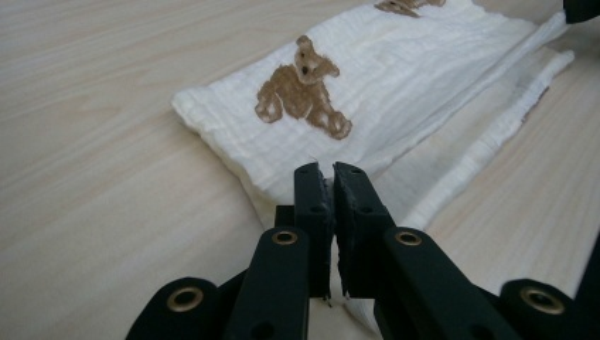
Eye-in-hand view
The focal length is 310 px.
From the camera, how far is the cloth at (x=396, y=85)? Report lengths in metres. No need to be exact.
It's 0.21 metres away.
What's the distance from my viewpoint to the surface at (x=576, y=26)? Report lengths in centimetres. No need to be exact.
Depth: 29 centimetres.
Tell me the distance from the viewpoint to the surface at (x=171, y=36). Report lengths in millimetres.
Looks like 225 millimetres.
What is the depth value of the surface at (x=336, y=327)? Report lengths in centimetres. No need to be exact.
Looks like 11 centimetres.
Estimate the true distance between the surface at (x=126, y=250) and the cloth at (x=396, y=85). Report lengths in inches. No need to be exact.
It comes to 7 inches.
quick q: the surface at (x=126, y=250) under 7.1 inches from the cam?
Yes
